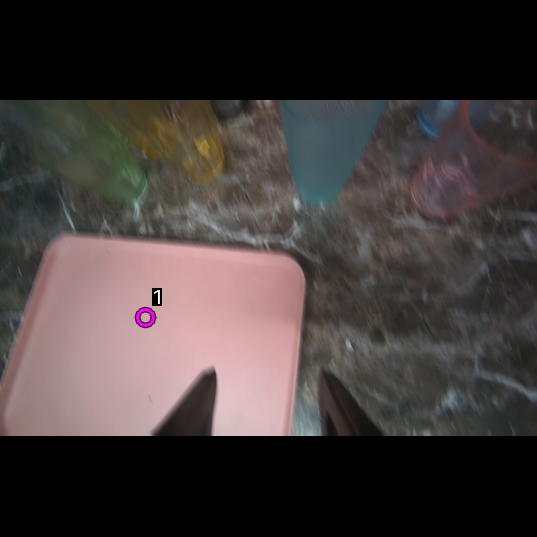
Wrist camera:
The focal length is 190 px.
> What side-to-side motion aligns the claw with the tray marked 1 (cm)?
left by 15.4 centimetres
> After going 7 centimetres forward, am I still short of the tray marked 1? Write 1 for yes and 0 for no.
1
